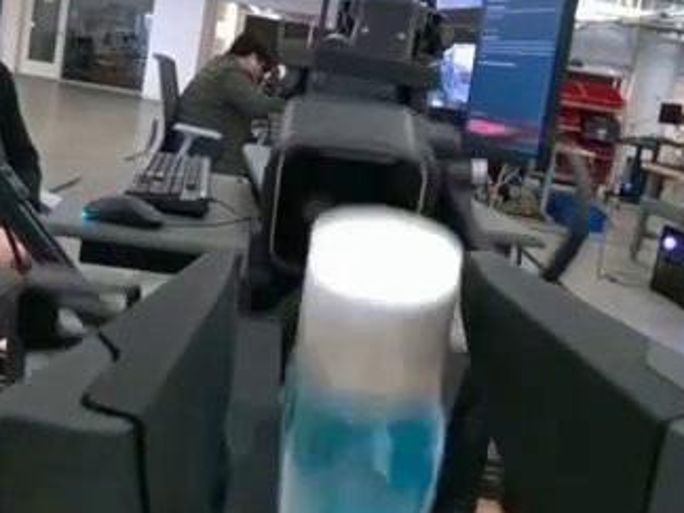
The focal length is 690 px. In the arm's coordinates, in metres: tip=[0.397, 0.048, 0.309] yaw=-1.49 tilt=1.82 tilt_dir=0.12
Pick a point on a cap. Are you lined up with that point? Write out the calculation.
Cap: pixel (381, 275)
Spot straight below the gripper: (351, 276)
Gap right in the image: about 0.003 m
Gap up in the image: about -0.009 m
Image right, in the arm's axes = (cos(yaw), sin(yaw)) = (cos(-1.49), sin(-1.49)) = (0.081, -0.997)
Image up, in the arm's axes = (-sin(yaw), cos(yaw)) = (0.997, 0.081)
Move = gap right * image right + gap up * image up = 0.003 * (0.081, -0.997) + (-0.009) * (0.997, 0.081) = (-0.009, -0.004) m
New position = tip + move = (0.397, 0.048) + (-0.009, -0.004) = (0.388, 0.044) m
Length of the move = sqrt((-0.009)^2 + (-0.004)^2) = 0.010 m
Lined up (within 0.02 m)? 0.010 < 0.02, so yes
